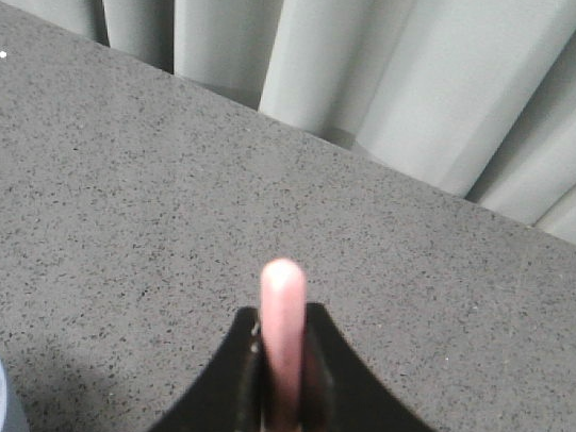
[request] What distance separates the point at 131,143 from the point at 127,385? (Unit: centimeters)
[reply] 18.3cm.
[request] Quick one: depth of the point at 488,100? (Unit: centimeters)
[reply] 34.7cm.
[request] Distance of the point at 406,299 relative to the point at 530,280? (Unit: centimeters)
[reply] 9.9cm.
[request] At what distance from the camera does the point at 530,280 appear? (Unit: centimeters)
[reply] 38.0cm.
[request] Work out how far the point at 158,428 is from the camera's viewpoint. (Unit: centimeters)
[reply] 7.1cm.
